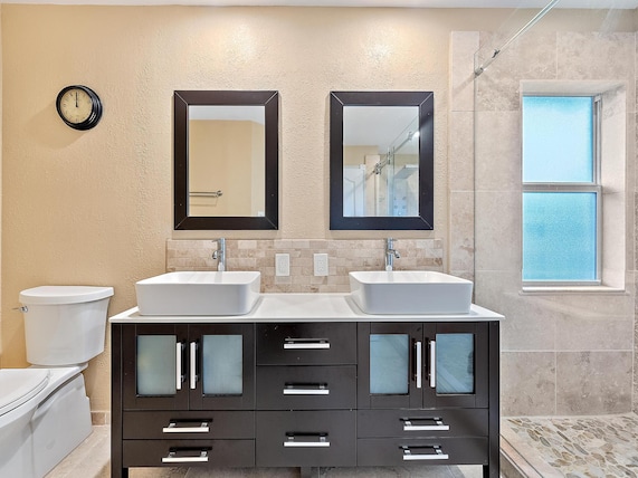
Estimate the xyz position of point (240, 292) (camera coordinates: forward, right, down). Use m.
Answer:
(1.36, -0.33, 0.22)

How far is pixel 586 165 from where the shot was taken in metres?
1.62

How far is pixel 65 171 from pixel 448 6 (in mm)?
2365

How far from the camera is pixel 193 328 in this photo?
4.45 feet

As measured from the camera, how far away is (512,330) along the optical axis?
183cm

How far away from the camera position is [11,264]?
1.80 metres

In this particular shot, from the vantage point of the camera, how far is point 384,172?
188 centimetres

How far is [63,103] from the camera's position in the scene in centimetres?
179

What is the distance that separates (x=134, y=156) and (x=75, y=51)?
2.23 feet

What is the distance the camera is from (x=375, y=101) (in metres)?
1.88

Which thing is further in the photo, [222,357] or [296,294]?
[296,294]

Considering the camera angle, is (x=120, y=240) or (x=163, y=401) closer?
(x=163, y=401)

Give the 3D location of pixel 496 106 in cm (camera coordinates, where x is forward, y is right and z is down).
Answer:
(185, 96, -72)

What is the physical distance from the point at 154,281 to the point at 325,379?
86 centimetres

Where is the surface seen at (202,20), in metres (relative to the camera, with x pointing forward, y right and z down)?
(1.84, -0.66, -1.23)

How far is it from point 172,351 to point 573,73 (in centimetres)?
222

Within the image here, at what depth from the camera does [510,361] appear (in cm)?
183

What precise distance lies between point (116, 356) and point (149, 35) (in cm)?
172

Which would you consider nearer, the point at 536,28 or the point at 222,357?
the point at 222,357

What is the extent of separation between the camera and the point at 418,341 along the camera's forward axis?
4.64ft

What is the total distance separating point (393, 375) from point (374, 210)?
872 millimetres
